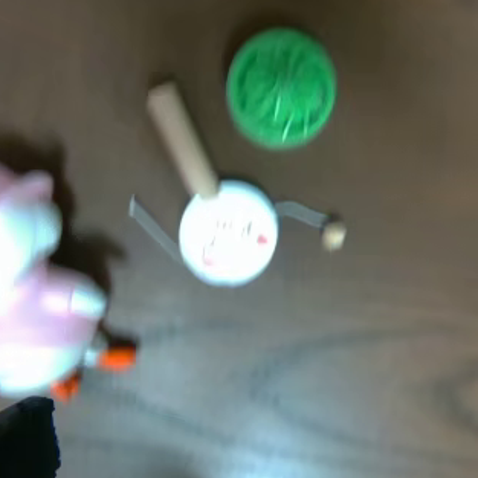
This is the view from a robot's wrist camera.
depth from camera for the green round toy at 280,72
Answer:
~9.0 in
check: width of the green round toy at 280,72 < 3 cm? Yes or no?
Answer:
no
